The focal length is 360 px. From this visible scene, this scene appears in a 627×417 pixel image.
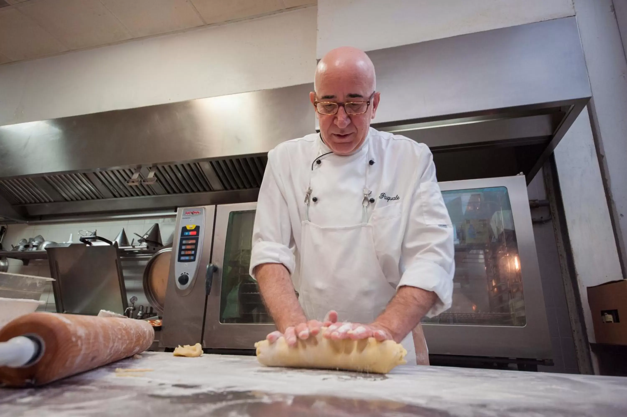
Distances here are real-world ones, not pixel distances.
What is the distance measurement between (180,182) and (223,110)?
611mm

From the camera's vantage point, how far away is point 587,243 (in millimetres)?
1910

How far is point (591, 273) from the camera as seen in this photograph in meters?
1.87

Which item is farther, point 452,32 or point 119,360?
point 452,32

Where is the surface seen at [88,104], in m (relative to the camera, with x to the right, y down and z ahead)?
(-1.84, -0.85, 2.94)

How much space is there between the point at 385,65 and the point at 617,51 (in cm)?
143

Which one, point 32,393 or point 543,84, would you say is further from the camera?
point 543,84

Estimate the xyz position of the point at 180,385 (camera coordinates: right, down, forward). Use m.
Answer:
(-0.21, 0.28, 0.58)

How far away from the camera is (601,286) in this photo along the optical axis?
5.31 feet

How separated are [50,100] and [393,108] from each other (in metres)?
2.98

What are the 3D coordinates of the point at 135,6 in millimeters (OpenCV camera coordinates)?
(-1309, -1486, 2652)

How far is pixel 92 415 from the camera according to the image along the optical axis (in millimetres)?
421

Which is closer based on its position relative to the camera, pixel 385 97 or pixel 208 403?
pixel 208 403

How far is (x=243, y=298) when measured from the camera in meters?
1.96

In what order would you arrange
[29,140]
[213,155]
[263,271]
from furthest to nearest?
[29,140]
[213,155]
[263,271]

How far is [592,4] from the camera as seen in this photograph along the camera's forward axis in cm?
220

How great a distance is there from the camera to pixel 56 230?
2994 mm

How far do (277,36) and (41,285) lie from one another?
2.17 metres

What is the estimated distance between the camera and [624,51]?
205 centimetres

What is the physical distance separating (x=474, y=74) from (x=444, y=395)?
1.53 metres

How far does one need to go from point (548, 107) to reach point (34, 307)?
1995 mm

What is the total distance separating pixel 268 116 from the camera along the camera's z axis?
2.11m

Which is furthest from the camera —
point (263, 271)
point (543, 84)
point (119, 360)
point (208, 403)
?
point (543, 84)
